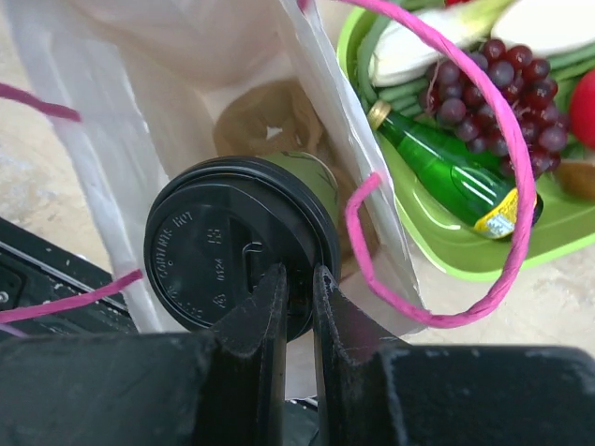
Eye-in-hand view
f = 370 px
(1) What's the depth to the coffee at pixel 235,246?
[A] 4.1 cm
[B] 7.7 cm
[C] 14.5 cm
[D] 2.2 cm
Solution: [C]
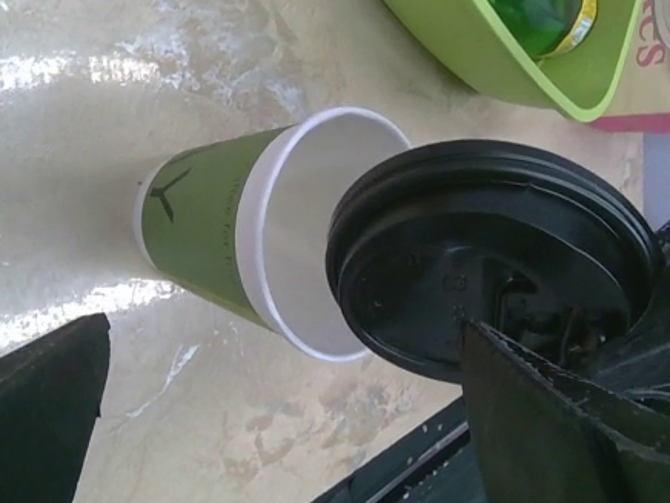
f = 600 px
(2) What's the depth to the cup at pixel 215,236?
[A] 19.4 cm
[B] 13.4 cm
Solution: [A]
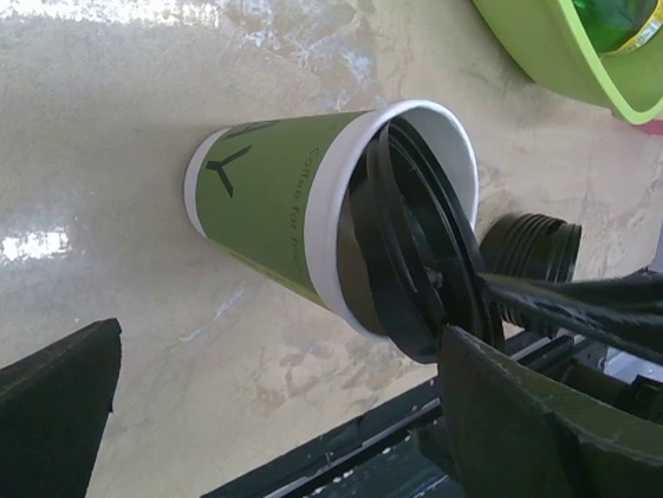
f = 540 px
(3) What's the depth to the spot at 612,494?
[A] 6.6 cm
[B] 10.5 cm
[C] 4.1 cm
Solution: [A]
